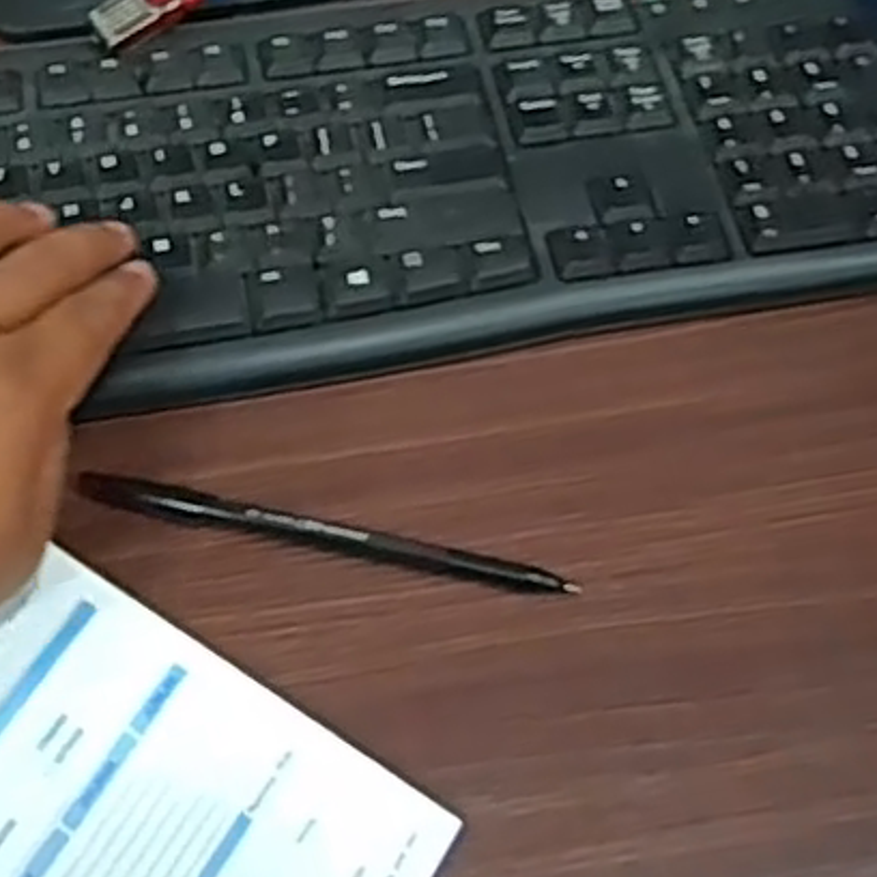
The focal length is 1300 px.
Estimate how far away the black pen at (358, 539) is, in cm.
39.1
